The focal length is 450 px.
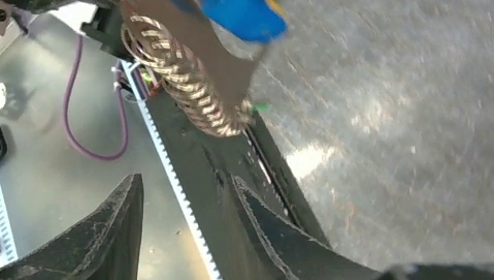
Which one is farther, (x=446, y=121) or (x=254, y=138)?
(x=254, y=138)

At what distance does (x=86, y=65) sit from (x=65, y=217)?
0.821 ft

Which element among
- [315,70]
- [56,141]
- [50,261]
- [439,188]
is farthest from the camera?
[56,141]

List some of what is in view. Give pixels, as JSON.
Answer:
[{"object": "blue-capped key", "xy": [243, 12]}]

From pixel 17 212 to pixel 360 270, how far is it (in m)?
0.789

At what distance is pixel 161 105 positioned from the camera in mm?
626

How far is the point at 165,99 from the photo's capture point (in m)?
0.623

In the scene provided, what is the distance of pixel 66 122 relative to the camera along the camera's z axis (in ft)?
2.330

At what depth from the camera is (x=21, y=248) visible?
2.352 feet

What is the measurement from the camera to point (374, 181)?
0.493 meters

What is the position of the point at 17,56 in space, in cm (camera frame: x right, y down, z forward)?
(-44.1, -15.9, 79.9)

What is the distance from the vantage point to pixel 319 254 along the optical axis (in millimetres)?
85

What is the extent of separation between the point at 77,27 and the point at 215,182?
25.7 centimetres

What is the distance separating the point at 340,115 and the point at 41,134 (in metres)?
0.508

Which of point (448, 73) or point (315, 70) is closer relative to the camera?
point (448, 73)

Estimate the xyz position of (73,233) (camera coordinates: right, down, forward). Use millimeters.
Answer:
(-37, 20, 91)

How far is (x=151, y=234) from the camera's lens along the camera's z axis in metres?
0.604

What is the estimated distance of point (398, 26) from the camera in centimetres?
50.5
